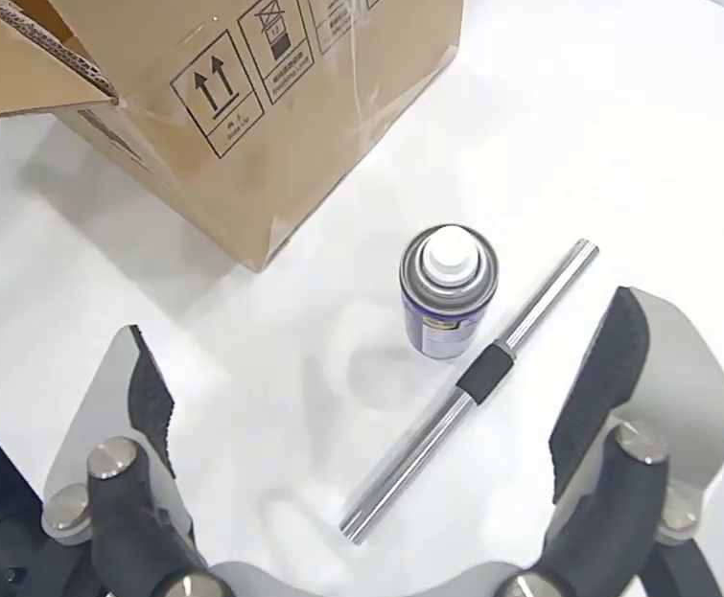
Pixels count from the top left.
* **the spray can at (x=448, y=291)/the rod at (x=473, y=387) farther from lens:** the rod
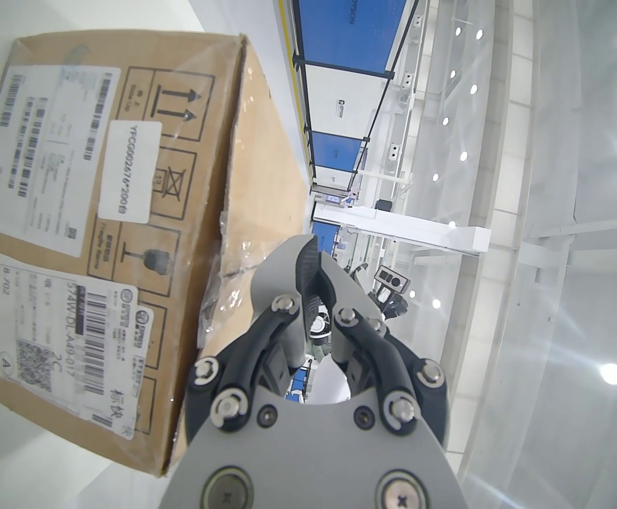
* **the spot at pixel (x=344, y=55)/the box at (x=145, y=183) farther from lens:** the spot at pixel (x=344, y=55)
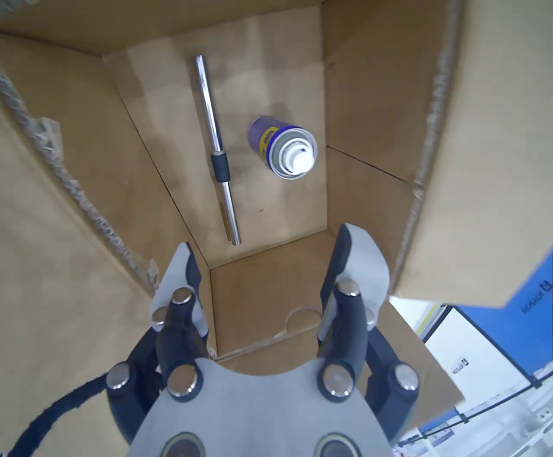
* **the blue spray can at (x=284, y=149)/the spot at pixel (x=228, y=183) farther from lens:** the spot at pixel (x=228, y=183)
